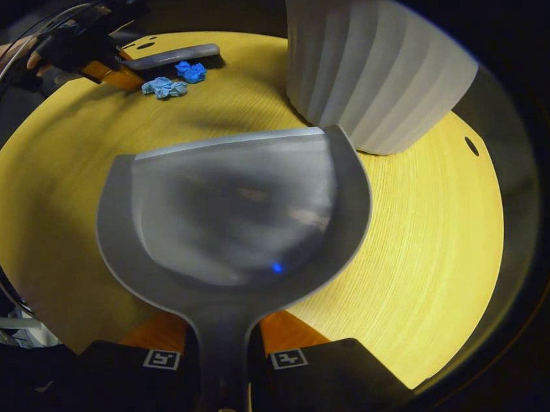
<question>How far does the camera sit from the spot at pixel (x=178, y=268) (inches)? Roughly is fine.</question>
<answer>About 5 inches from the camera.</answer>
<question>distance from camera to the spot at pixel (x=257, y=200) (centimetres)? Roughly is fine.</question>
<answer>Roughly 16 centimetres from the viewpoint.</answer>
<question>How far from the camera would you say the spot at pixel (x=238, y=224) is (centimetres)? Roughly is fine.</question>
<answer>Roughly 15 centimetres from the viewpoint.</answer>
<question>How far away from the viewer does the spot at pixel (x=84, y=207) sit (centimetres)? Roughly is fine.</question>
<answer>The spot at pixel (x=84, y=207) sits about 15 centimetres away.</answer>
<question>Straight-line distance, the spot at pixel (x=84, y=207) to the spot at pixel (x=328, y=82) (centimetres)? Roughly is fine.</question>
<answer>I'd say 27 centimetres.</answer>
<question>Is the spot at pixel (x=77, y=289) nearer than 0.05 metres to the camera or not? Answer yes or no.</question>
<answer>no</answer>
